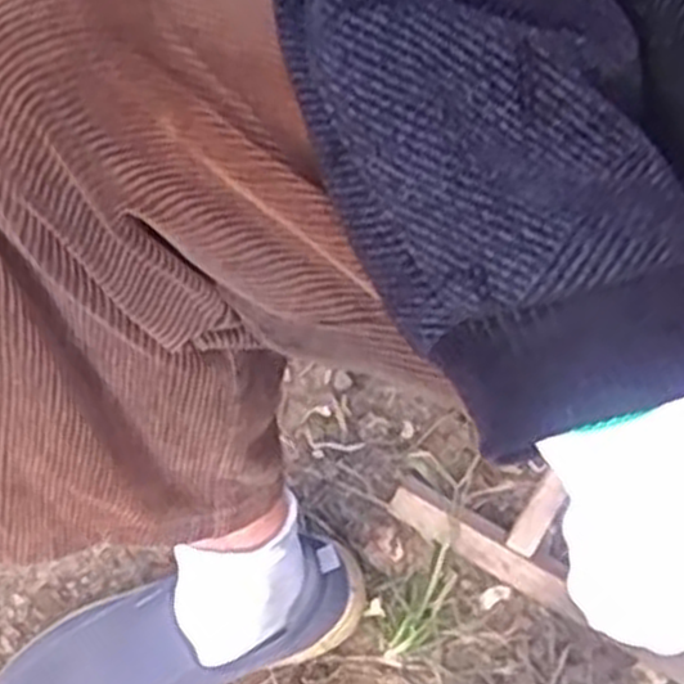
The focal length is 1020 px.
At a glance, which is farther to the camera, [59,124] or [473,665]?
[473,665]

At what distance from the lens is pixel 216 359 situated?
1.529 ft

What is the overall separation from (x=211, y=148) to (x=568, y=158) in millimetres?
120

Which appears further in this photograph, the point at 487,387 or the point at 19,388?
the point at 19,388

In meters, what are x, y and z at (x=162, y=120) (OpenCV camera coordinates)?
(-0.061, -0.075, 0.349)

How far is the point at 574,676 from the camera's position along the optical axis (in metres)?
0.754

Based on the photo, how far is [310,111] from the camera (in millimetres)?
364

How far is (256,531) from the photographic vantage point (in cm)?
60.6

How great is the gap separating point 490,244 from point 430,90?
5.3cm

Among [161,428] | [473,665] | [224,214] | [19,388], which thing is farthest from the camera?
[473,665]

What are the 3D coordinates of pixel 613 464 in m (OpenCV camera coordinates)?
(0.105, 0.048, 0.404)

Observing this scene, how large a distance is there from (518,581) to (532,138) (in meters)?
0.491

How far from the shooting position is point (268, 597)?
0.642 meters

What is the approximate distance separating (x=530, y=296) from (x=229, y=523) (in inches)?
11.62

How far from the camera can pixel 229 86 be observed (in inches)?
14.30

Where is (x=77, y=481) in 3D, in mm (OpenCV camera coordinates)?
(-131, 69, 497)

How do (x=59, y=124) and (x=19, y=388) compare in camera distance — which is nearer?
(x=59, y=124)

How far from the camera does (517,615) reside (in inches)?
30.32

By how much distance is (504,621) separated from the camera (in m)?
0.768

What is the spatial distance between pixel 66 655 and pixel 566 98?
51.1 cm

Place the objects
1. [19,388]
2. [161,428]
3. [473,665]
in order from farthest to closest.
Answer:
[473,665] → [161,428] → [19,388]

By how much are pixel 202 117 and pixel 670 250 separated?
0.162 metres

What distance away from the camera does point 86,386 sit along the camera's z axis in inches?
18.65
